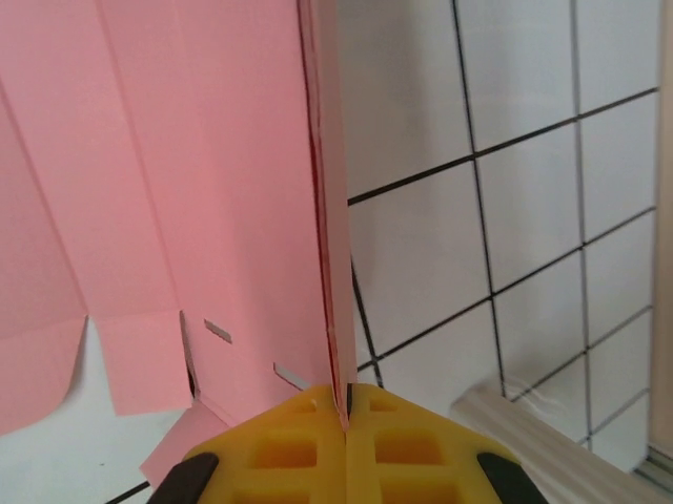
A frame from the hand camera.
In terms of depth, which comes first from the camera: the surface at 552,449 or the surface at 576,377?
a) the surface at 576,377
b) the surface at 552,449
b
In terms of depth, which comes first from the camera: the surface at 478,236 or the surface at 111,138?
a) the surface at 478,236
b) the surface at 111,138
b
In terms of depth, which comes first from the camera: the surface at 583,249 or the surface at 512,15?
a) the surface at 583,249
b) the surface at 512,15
b
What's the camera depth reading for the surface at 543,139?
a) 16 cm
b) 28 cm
b
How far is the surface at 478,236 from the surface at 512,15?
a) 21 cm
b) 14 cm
b
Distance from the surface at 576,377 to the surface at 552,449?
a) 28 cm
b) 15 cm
b
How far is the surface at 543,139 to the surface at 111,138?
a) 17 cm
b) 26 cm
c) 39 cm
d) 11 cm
b
